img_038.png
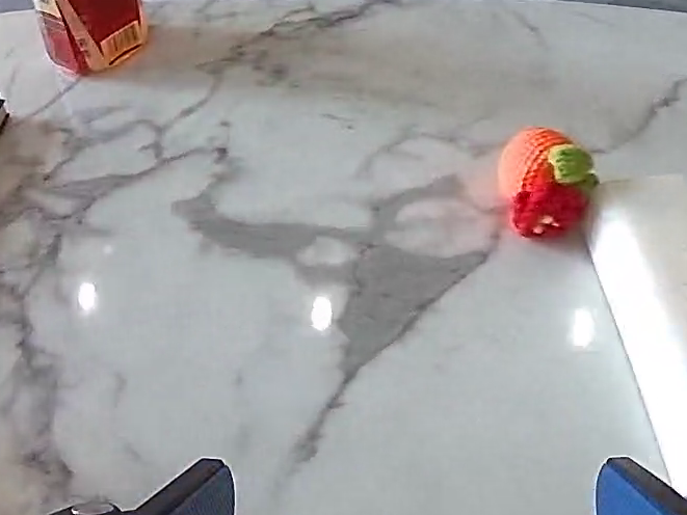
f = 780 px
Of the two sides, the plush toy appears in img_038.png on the right.
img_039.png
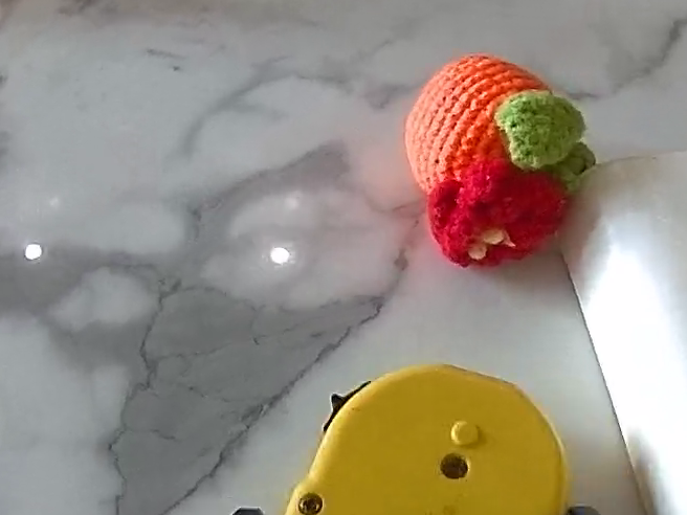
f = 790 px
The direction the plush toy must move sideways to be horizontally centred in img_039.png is left.
